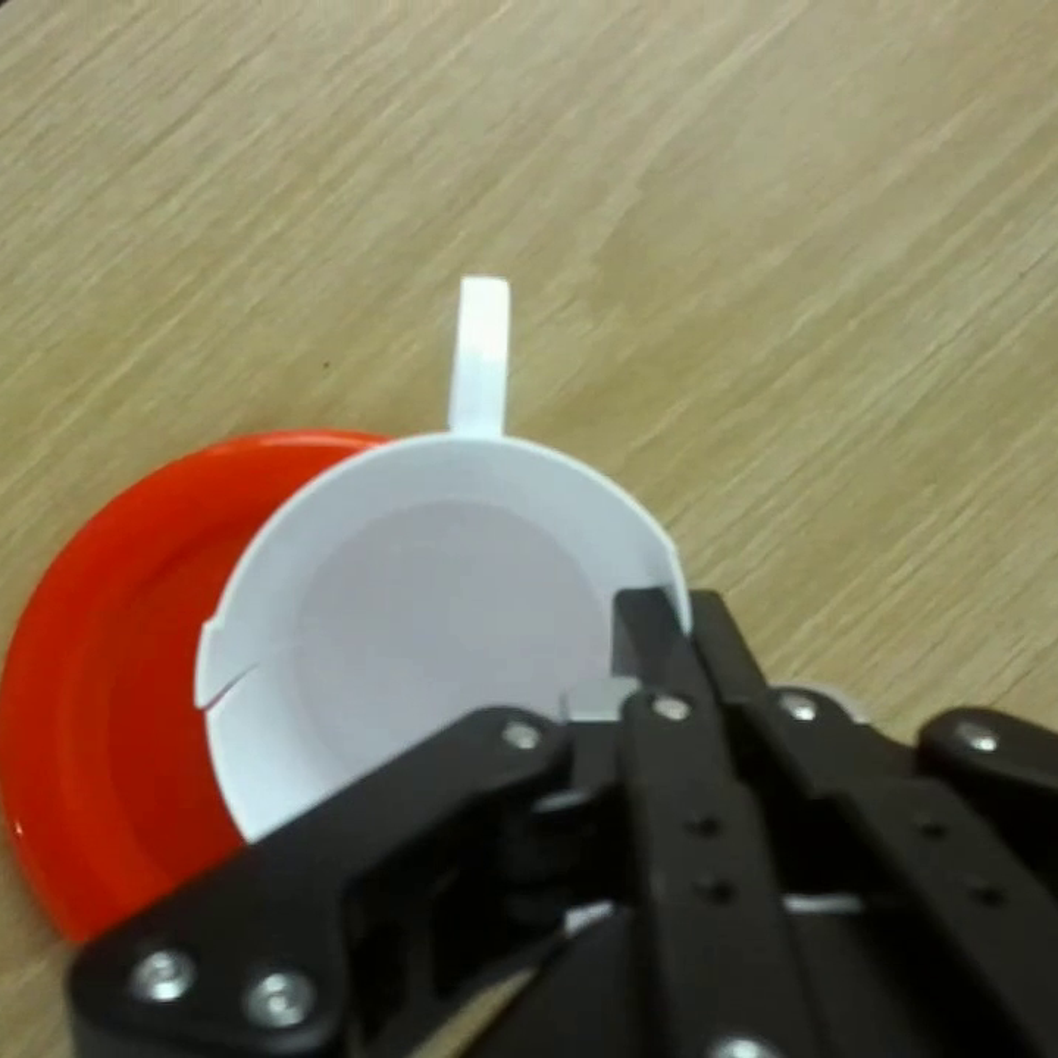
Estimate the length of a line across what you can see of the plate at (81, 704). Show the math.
True size ≈ 11.6 cm
Edge pixels: (56, 929), (238, 437)
Size in pixels = √((238 − 56)² + (929 − 437)²) = 525 px
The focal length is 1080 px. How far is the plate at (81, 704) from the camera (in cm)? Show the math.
Depth = focal length × true size / size in pixels = 1080 × 11.6 / 525 = 23.9 cm
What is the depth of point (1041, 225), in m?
0.28
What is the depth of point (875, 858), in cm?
9.5
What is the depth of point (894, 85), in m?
0.27
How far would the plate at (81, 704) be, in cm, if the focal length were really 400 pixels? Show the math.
Depth = focal length × true size / size in pixels = 400 × 11.6 / 525 = 8.8 cm
